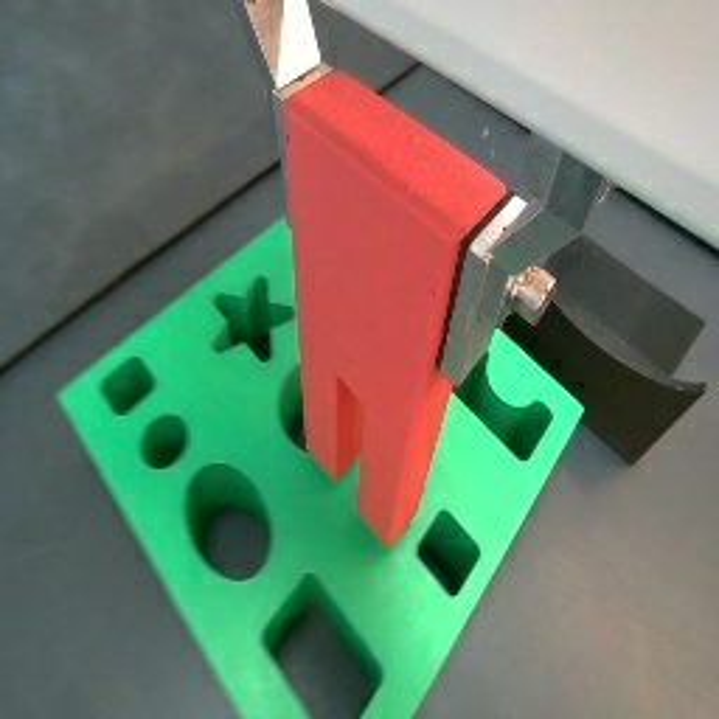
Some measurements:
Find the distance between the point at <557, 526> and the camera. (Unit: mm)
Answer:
291 mm.
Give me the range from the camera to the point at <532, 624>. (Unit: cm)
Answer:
26.2 cm.
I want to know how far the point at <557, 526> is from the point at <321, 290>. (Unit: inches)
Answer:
8.9 in.
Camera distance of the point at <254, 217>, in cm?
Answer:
40.4 cm.
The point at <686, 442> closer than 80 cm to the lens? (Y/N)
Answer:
Y.
